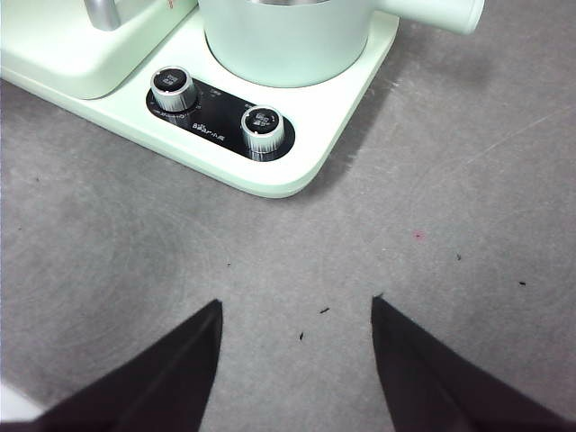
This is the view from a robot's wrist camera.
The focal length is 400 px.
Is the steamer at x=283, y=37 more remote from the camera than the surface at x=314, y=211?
no
